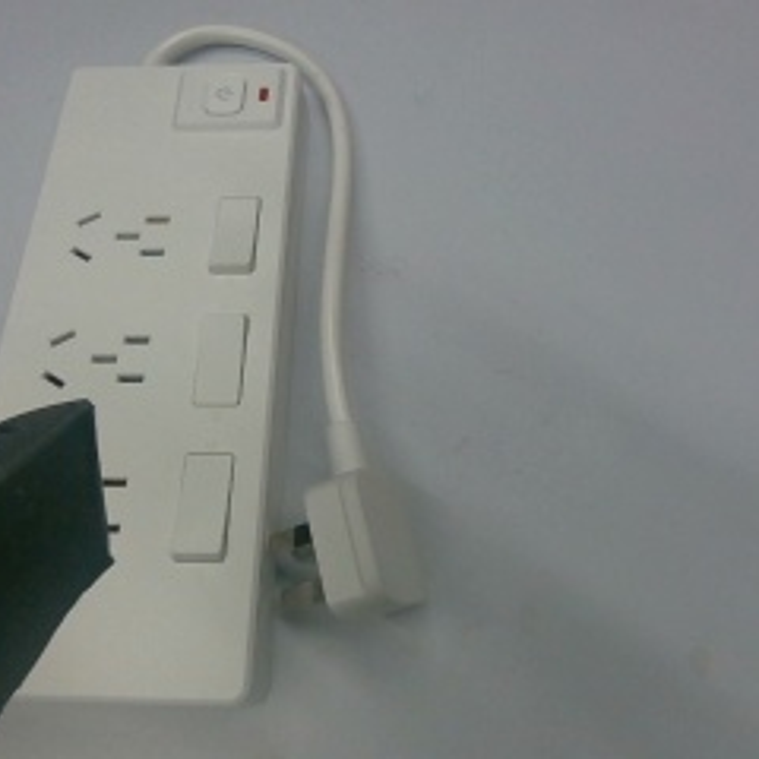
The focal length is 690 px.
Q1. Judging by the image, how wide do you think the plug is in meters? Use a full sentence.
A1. From the image, the width of the plug is estimated at 0.038 m.

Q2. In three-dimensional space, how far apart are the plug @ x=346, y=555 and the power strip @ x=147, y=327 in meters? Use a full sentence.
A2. distance from the plug @ x=346, y=555 to the power strip @ x=147, y=327 is roughly 0.095 m

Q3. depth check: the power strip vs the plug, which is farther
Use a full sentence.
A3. Of the power strip and the plug, the more remote from the camera is the power strip.

